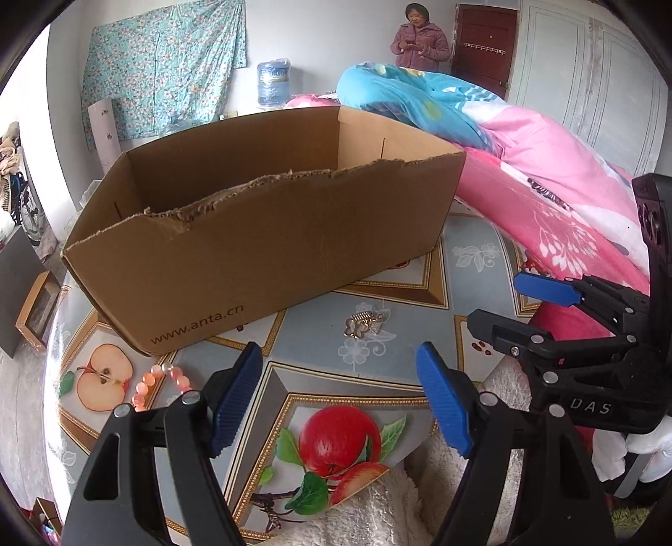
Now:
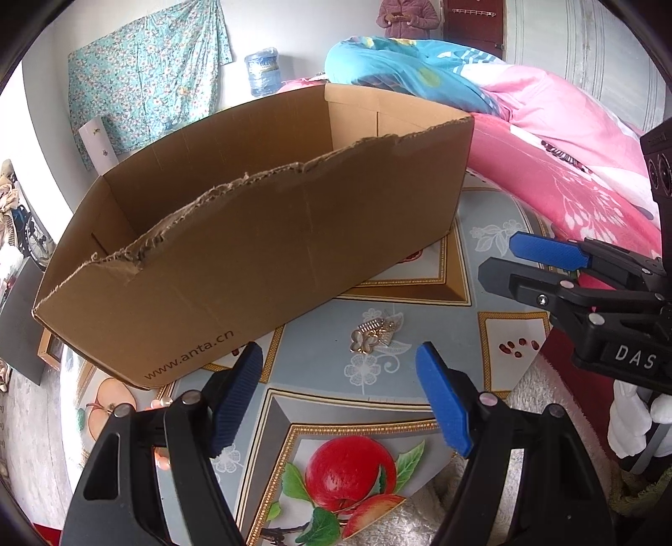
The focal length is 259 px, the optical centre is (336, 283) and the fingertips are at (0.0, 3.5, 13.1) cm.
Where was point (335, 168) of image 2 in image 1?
[355, 180]
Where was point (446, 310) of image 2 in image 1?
[427, 311]
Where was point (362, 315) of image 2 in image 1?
[355, 307]
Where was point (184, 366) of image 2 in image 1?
[191, 334]
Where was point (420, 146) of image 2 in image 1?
[419, 172]
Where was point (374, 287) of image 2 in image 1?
[366, 286]
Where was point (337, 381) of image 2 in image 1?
[332, 358]
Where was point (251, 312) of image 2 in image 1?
[263, 291]
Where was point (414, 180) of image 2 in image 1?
[411, 199]
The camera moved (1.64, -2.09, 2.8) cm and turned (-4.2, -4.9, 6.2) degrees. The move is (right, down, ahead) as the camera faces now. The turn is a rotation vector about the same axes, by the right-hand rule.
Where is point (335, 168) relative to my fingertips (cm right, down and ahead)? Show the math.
Match in image 1: (355, 180)
Lens distortion: small
Corrected for the turn = (355, 180) rotated by (4.2, 4.9, -6.2) degrees = (366, 154)
Parallax in x = 366 - 335 = 31 px
Pixels from centre = 366 - 336 = 30 px
Depth = (focal length * move right - pixels from centre * move ahead) / parallax = (259 * 1.64 - 30 * 2.8) / 31 = (424.76 - 84) / 31 = 340.76 / 31 = 11.0 cm
Right of the camera ≈ 0.0 cm
Down from the camera ≈ -5.2 cm
From the fingertips = (right, down, depth) - fingertips = (0.0, -5.2, 11.0) - (0.0, 3.5, 13.1) = (0.0, -8.7, -2.1) cm
Would the fingertips close on that exact spot? no
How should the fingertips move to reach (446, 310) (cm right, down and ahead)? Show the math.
Match in image 1: (427, 311)
Lens distortion: small
Corrected for the turn = (427, 311) rotated by (4.2, 4.9, -6.2) degrees = (454, 281)
Parallax in y = 281 - 310 = -29 px
Pixels from centre = 281 - 283 = -2 px
Depth = (focal length * move down - pixels from centre * move ahead) / parallax = (259 * (-2.09) - (-2) * 2.8) / (-29) = (-541.31 - (-5.6)) / (-29) = -535.71 / (-29) = 18.5 cm
Right of the camera ≈ 8.4 cm
Down from the camera ≈ 2.1 cm
From the fingertips = (right, down, depth) - fingertips = (8.4, 2.1, 18.5) - (0.0, 3.5, 13.1) = (8.4, -1.4, 5.4) cm
Would the fingertips close on that exact spot? no
